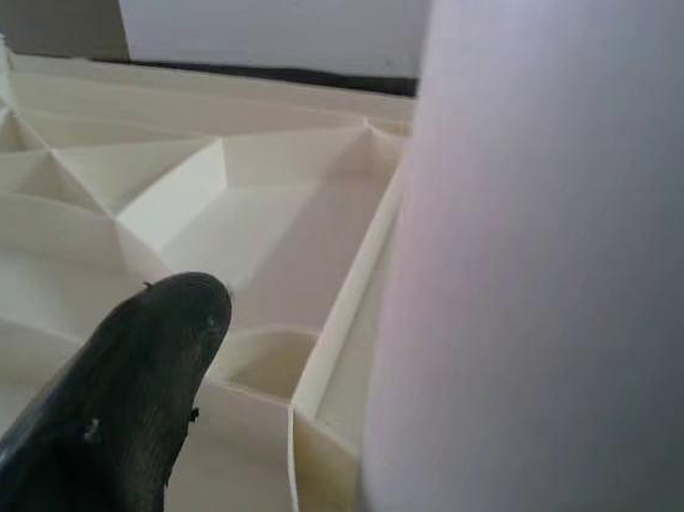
<question>Could you tell me how far apart point (126, 462) and the leg @ (567, 251) really are? Answer in mm.</question>
<answer>Roughly 62 millimeters.</answer>
<question>What's the camera depth reading for the leg @ (567, 251)? Answer in mm.</question>
<answer>Roughly 61 millimeters.</answer>
<question>Point (148, 384) is how far from point (561, 393)? Answer in mm.</question>
<answer>Roughly 55 millimeters.</answer>
<question>I'd like the distance from the camera to point (653, 373). Answer in mm.</question>
<answer>Roughly 58 millimeters.</answer>
<question>does point (593, 125) sit further than 40 millimeters away from the lens
(Y/N)</question>
<answer>Y.</answer>
<question>Looking at this photo, what's the depth of point (148, 384)? Answer in mm.</question>
<answer>Roughly 68 millimeters.</answer>
